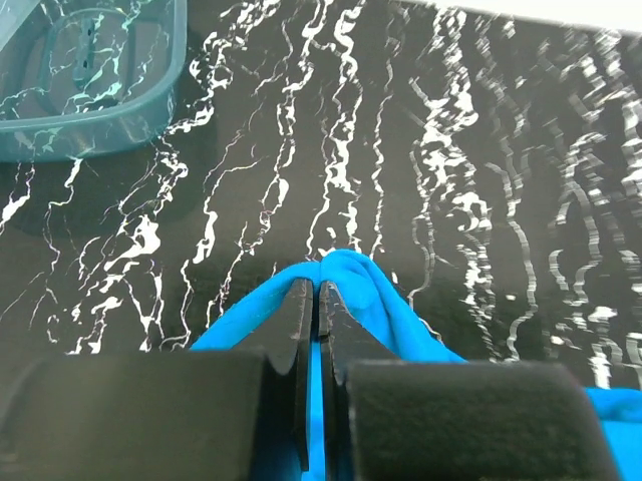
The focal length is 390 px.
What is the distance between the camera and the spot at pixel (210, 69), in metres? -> The camera is 0.440m from the spot at pixel (210, 69).
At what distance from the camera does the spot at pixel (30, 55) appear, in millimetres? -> The camera is 430mm from the spot at pixel (30, 55).
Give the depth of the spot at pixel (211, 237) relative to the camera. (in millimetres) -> 345mm or so.
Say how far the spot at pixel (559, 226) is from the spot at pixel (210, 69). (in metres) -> About 0.404m.
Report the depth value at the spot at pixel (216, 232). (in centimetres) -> Estimated at 34.7cm.
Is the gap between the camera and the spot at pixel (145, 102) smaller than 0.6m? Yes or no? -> Yes
